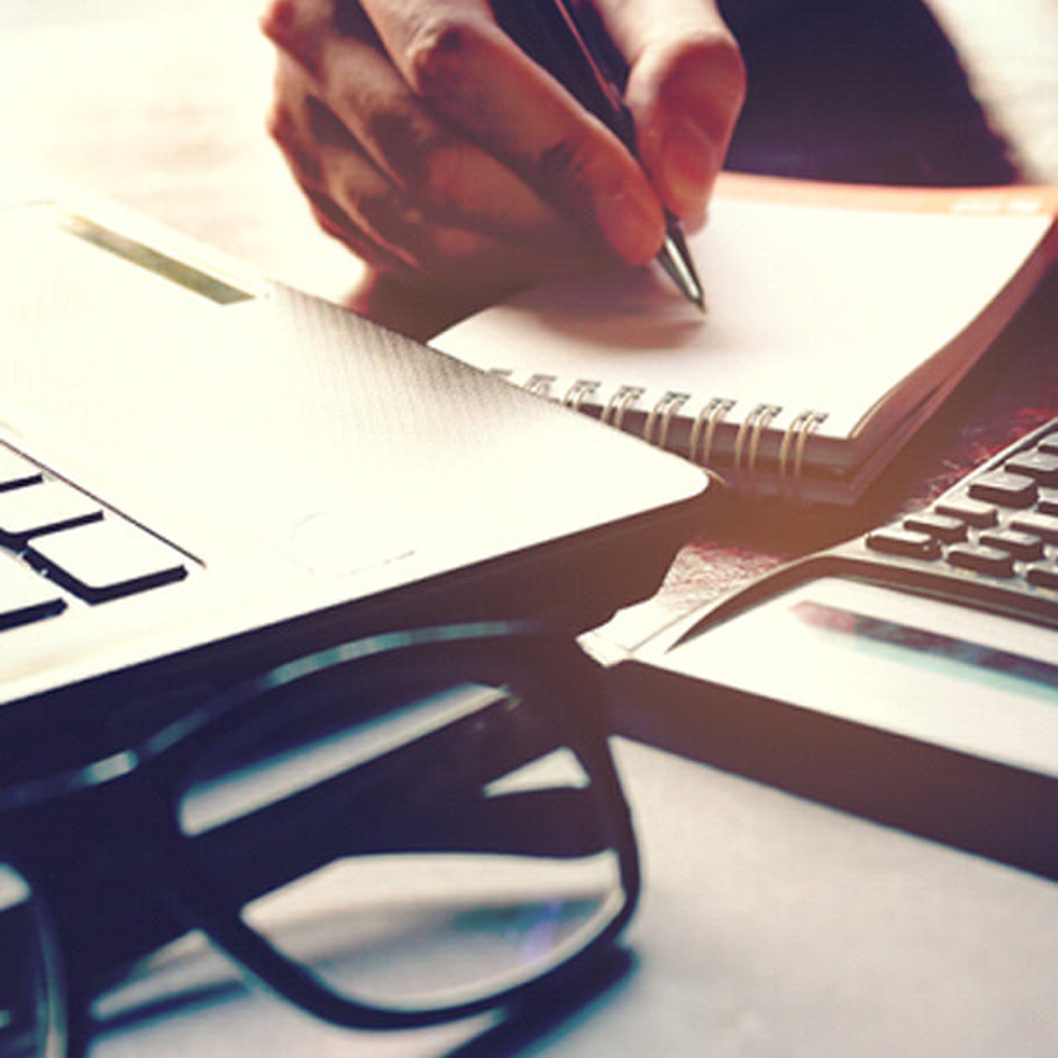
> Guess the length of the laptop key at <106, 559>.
~2.0 cm
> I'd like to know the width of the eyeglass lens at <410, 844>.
~5.3 cm
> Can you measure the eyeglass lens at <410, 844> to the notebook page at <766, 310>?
~15.8 cm
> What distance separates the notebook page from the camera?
~38.0 cm
